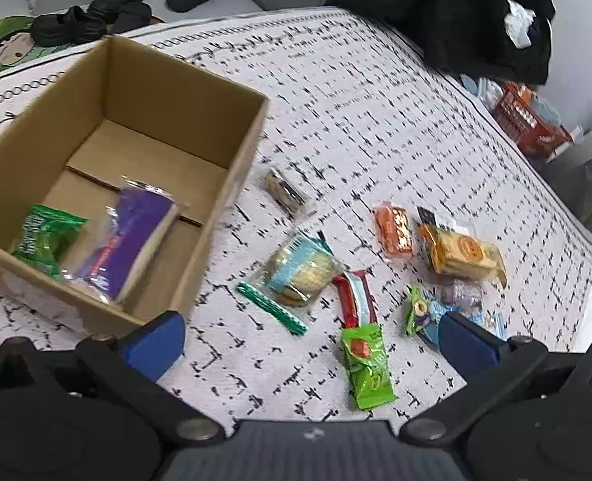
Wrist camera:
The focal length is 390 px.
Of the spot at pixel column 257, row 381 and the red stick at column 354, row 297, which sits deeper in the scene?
The red stick at column 354, row 297.

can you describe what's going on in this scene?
a bunch of small wrapped snacks are scattered across a table with a white cloth covered in a dark leafy print. an open cardboard box on the left has a couple of packets in it, and a black gripper with blue pads reaches in from the bottom.

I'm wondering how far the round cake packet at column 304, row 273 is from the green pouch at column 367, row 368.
8.5 cm.

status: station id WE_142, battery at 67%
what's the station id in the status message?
the station id is WE_142.

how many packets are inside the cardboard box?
two packets

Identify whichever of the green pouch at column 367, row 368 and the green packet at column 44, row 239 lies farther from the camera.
The green pouch.

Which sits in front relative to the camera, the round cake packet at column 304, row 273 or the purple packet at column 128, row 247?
The purple packet.

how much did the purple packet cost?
can't tell from the photo

